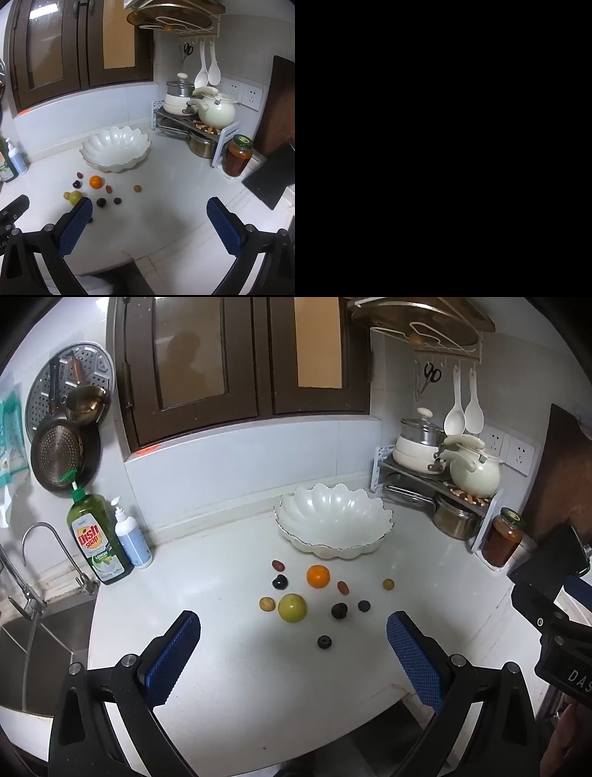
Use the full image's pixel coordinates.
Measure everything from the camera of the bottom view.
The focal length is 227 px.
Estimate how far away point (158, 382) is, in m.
0.379
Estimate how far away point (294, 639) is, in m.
0.346
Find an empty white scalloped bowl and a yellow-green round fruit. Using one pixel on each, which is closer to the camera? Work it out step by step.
Empty white scalloped bowl: at (333, 522), depth ≈ 58.6 cm
Yellow-green round fruit: at (292, 607), depth ≈ 35.4 cm
Compare the depths: 35.4 < 58.6
Answer: yellow-green round fruit
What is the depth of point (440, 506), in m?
0.542
